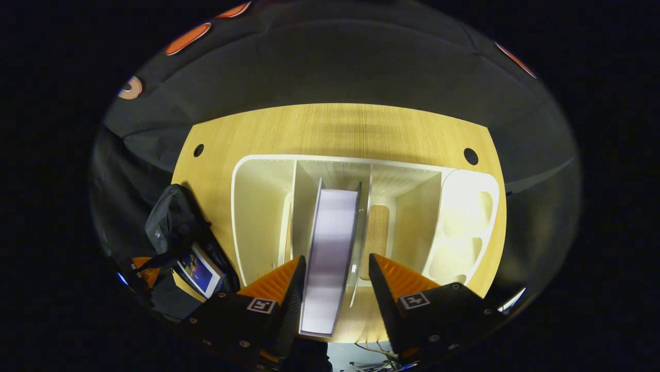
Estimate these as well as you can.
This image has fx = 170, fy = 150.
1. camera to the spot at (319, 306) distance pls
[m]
Roughly 0.106 meters
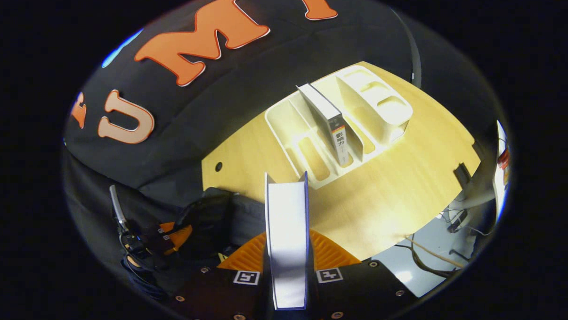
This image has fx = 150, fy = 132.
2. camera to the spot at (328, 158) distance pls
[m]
Roughly 0.457 meters
